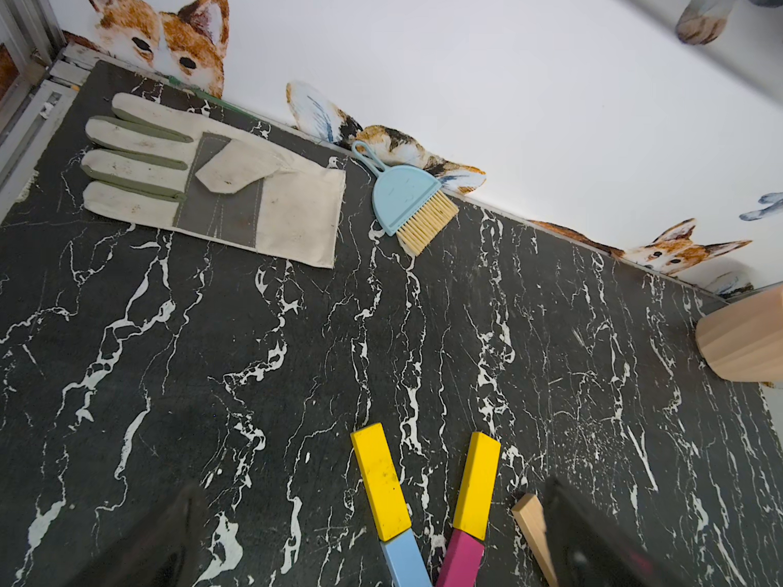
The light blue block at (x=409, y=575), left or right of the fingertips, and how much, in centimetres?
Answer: 3 cm to the right.
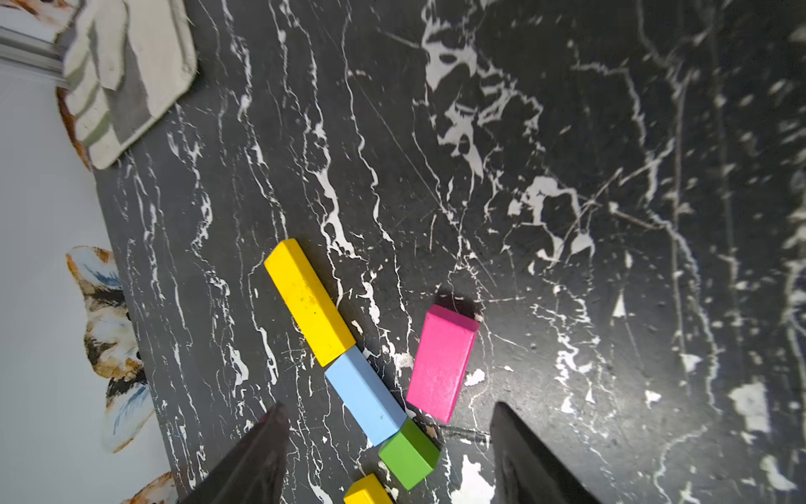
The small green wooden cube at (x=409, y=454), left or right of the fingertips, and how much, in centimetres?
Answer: 1 cm to the right.
